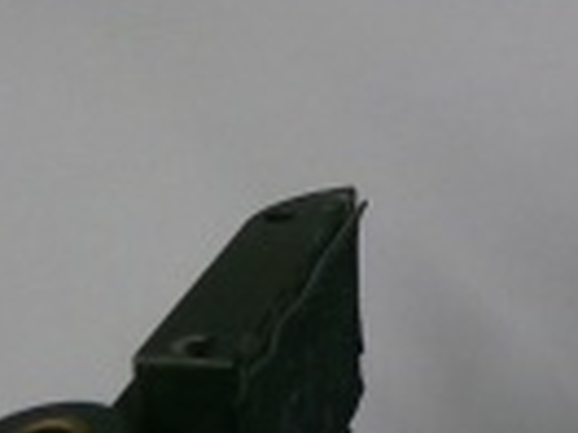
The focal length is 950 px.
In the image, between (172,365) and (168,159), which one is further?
(168,159)

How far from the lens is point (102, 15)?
19.9cm

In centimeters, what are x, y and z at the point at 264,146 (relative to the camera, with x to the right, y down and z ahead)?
(-0.3, -1.2, 17.2)

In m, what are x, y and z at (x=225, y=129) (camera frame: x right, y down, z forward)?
(-0.010, -0.016, 0.176)

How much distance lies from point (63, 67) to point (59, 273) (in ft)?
0.153

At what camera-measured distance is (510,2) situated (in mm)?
184

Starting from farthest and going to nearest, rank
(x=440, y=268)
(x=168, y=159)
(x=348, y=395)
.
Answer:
(x=168, y=159)
(x=440, y=268)
(x=348, y=395)

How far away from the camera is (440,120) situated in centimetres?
16.9

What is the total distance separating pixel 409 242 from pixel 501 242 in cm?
1.5

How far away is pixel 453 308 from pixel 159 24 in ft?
0.284

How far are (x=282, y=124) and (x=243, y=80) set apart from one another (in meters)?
0.014

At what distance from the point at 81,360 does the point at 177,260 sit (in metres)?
0.021

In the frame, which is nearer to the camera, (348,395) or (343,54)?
(348,395)

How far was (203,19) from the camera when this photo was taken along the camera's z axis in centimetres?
19.4

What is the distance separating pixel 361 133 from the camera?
171mm

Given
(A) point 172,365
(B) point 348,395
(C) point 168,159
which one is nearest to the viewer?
(A) point 172,365

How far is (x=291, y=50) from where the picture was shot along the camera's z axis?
7.30 inches

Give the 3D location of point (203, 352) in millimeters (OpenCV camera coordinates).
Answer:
(-6, 10, 74)

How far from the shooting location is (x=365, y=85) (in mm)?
177

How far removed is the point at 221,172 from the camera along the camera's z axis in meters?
0.171

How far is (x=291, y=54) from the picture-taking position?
18.4cm

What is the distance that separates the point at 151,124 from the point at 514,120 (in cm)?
6.5
